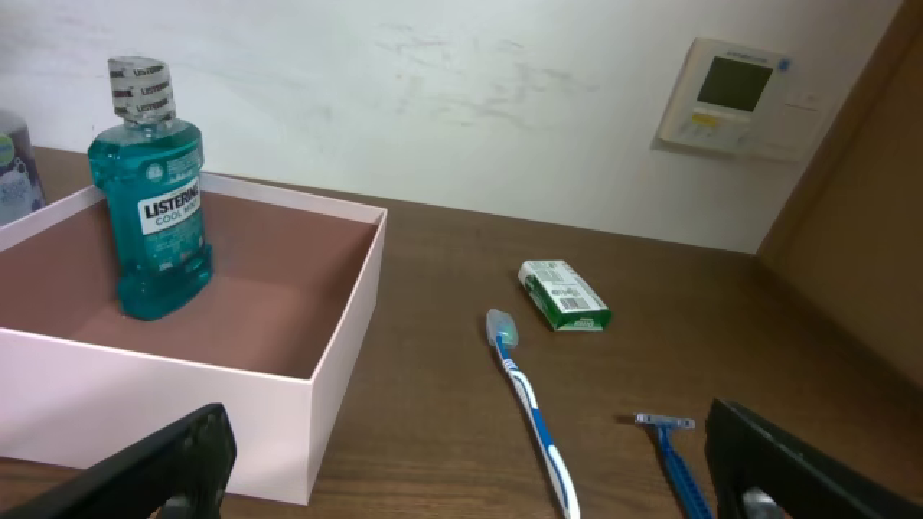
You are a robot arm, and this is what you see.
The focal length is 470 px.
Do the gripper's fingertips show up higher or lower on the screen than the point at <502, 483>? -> higher
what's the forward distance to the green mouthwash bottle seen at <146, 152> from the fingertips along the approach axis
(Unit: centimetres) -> 21.3 cm
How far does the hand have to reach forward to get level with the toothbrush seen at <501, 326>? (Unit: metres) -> 0.264 m
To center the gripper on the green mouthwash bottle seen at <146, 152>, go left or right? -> left
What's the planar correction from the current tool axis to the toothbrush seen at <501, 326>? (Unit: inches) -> right: 1.4 in, down: 5.7 in
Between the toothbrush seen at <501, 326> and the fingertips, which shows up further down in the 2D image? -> the fingertips
